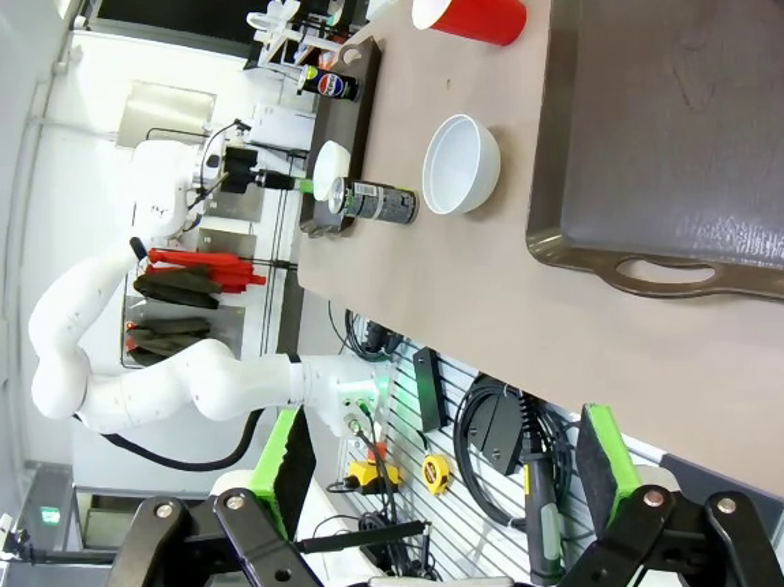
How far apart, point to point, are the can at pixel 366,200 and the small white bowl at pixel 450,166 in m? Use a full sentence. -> The can at pixel 366,200 and the small white bowl at pixel 450,166 sit about 0.129 meters from each other.
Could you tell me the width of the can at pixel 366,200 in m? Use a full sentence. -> The estimated width of the can at pixel 366,200 is 0.048 meters.
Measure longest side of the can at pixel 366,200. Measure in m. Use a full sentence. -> Judging from the image, the can at pixel 366,200 is about 0.120 meters long.
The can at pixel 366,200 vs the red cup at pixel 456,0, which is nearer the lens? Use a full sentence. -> Of the can at pixel 366,200 and the red cup at pixel 456,0, the camera is closer to the red cup.
